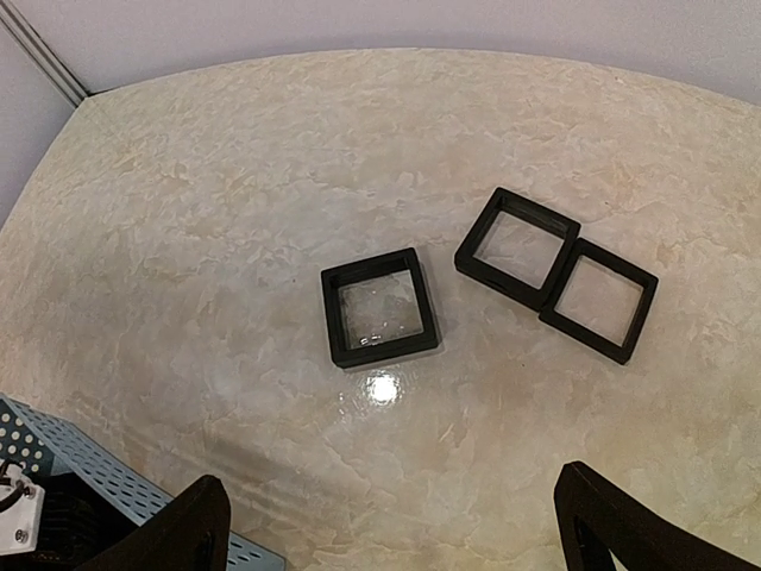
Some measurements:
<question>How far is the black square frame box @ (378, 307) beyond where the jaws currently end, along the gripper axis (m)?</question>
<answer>0.192</answer>
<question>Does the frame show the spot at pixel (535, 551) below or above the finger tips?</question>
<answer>below</answer>
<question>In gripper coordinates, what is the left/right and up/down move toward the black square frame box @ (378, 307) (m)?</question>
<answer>left 0.003, then down 0.047</answer>
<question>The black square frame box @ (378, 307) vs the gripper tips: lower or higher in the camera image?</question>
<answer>higher</answer>
